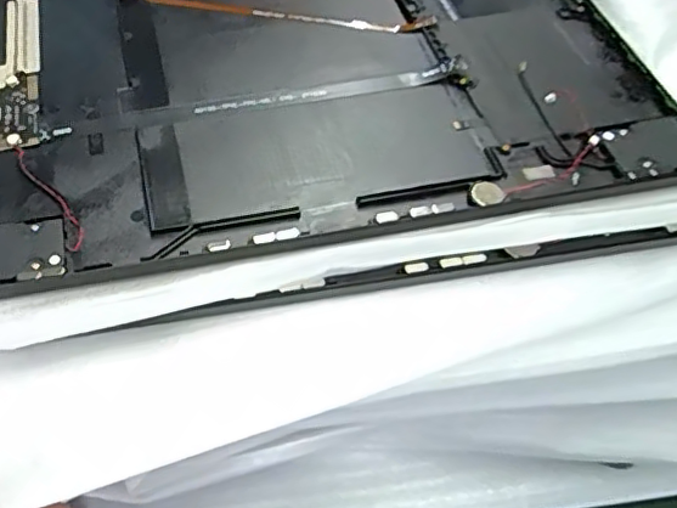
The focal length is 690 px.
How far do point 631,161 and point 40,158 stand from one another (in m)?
0.192

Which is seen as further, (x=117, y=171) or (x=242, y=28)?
(x=242, y=28)

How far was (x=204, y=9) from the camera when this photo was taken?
0.272 metres

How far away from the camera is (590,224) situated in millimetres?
223

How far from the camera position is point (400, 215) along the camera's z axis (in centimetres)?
21.9

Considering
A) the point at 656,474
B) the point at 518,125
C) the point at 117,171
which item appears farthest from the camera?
the point at 656,474

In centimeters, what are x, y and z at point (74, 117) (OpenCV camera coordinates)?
(-9.4, -4.9, 23.2)

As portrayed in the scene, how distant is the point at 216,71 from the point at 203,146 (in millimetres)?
39

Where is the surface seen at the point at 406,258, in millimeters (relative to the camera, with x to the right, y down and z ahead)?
(19, 1, 213)

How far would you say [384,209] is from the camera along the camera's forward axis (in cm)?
22.0

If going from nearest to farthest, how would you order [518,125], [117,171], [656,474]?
[117,171] < [518,125] < [656,474]

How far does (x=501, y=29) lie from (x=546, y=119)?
4.8 centimetres

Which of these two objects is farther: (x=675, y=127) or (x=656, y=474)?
(x=656, y=474)

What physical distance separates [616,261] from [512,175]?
39 millimetres

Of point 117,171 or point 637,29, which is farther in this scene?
point 637,29

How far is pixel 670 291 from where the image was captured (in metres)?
0.234

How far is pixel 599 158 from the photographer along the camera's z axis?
0.790ft

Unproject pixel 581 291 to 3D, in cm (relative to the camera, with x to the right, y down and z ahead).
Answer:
(7.0, 1.0, 22.5)

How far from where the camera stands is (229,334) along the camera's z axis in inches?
8.12

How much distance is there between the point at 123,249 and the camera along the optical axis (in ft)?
0.671

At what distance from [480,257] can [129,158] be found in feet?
0.382

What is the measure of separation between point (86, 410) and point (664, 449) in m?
0.197

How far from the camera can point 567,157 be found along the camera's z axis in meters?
0.241
